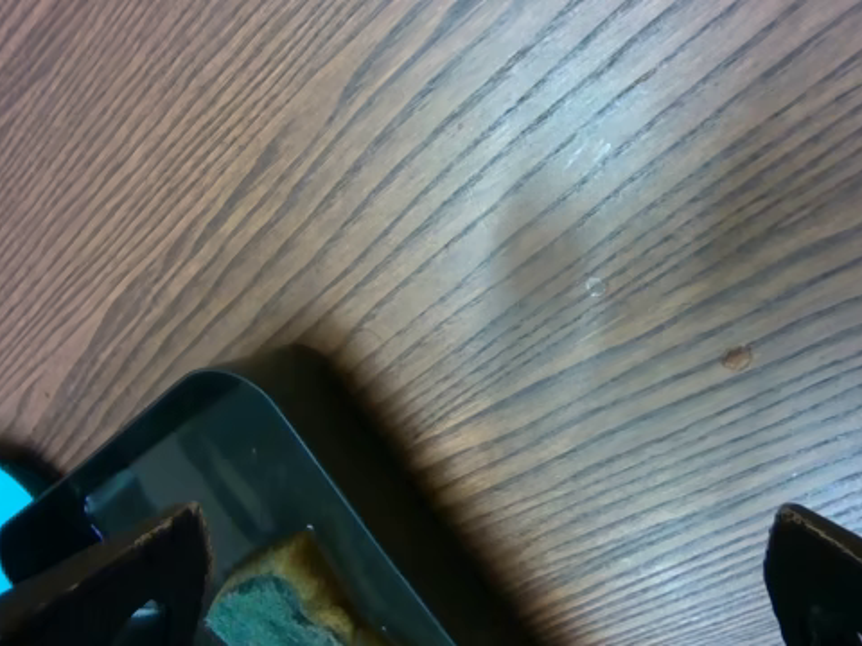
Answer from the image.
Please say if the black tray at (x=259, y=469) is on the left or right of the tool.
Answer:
left
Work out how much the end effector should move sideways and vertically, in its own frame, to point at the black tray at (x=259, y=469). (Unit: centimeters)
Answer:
left by 9.7, then down by 9.0
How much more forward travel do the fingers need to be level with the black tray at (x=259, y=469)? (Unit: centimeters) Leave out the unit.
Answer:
12.7
